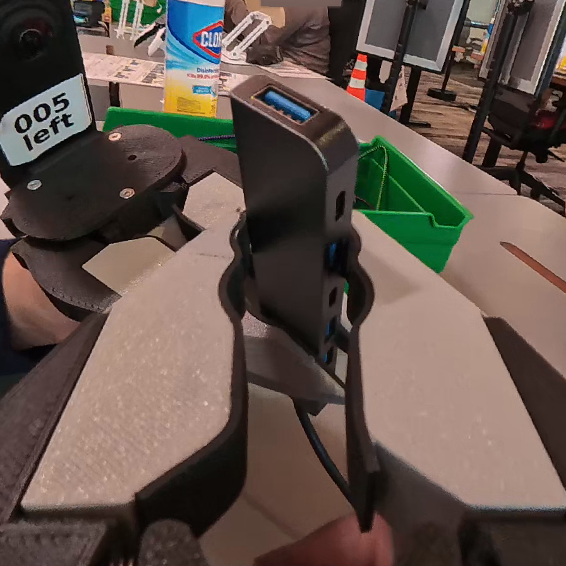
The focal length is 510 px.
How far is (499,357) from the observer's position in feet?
0.277

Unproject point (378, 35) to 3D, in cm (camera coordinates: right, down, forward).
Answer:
(25.7, -66.5, 132.2)

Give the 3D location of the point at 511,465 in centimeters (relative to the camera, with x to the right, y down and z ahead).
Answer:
(3.1, 2.4, 6.8)

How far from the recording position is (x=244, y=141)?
0.114 metres

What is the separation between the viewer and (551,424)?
0.241ft

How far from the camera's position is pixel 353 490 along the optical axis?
0.265 ft

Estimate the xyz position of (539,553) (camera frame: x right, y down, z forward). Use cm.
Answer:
(3.0, 3.1, 5.9)

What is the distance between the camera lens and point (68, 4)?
173 millimetres

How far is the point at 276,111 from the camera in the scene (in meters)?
0.105

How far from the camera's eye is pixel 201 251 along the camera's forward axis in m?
0.113

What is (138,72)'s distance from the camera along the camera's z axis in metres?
1.158

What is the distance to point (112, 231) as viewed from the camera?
19.5 centimetres
